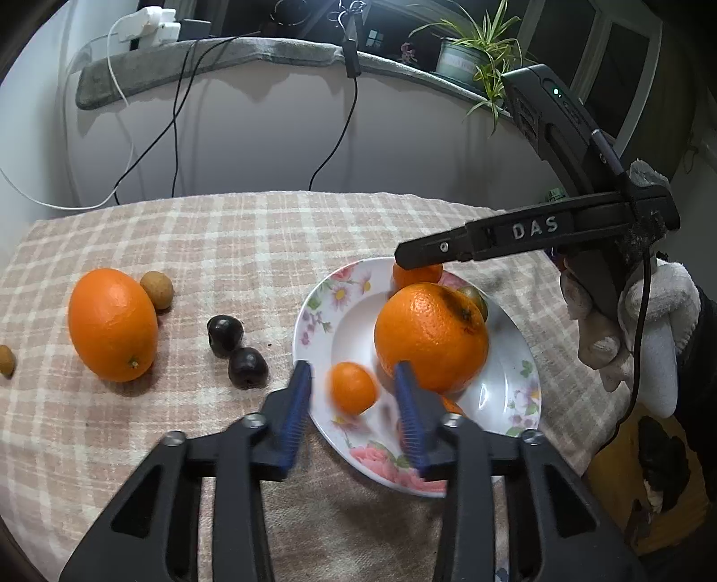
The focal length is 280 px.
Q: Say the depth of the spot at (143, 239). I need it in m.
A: 0.206m.
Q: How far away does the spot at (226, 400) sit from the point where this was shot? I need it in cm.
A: 14.5cm.
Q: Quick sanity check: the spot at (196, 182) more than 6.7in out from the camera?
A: Yes.
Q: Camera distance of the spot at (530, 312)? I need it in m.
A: 0.277m.
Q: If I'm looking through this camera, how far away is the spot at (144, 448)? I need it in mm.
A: 106mm.
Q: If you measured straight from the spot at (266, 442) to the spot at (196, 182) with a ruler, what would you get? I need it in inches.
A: 18.6in.
